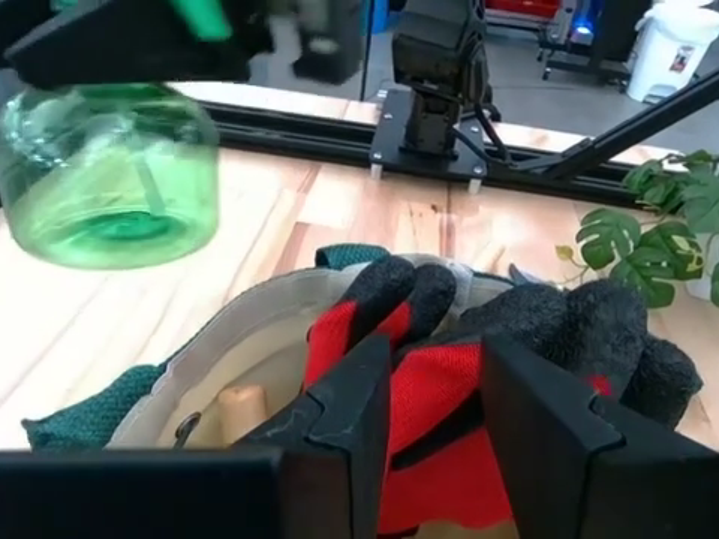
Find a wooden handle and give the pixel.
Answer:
(241, 404)

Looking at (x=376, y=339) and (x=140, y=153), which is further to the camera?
(x=140, y=153)

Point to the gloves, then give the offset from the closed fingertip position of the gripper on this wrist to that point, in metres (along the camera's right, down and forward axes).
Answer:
[433,381], offset (0.000, 0.007, 0.008)

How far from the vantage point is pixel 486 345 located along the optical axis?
9.6 centimetres

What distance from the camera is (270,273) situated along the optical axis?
39.4 cm

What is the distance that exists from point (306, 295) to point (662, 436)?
13.0cm

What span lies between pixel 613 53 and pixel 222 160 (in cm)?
366.3

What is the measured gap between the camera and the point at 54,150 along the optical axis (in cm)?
17.6

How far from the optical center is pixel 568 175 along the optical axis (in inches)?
20.14

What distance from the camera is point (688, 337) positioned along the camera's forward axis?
368mm

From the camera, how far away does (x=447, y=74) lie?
1.516ft

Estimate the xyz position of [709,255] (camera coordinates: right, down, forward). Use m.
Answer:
(0.267, -0.011, 0.350)

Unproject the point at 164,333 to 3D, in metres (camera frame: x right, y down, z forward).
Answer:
(-0.133, 0.044, 0.340)

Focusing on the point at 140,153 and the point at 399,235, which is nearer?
the point at 140,153

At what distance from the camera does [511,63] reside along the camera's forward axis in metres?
3.556

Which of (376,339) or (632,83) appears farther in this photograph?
(632,83)

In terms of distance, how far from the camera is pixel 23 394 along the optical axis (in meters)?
0.299

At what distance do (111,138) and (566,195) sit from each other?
1.523 feet

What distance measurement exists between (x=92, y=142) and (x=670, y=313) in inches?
16.62
